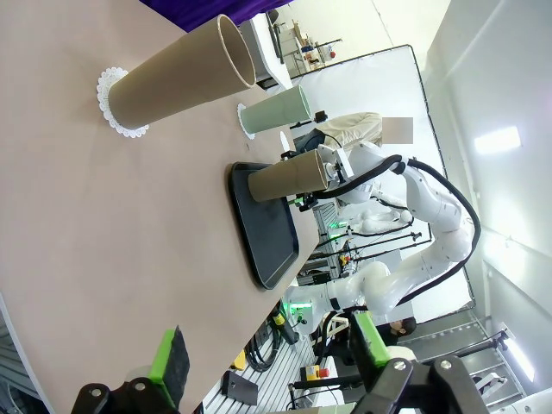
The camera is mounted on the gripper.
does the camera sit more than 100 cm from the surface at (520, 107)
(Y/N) Y
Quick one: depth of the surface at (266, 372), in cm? 83.9 cm
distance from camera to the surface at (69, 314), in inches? 8.2 in
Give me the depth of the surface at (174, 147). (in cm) 42.6 cm
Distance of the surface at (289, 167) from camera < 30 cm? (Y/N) N
